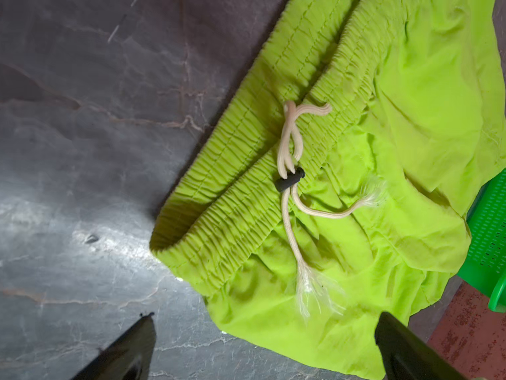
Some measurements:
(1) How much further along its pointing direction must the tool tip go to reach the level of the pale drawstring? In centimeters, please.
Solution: 8.7 centimetres
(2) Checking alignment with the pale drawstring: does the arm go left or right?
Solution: right
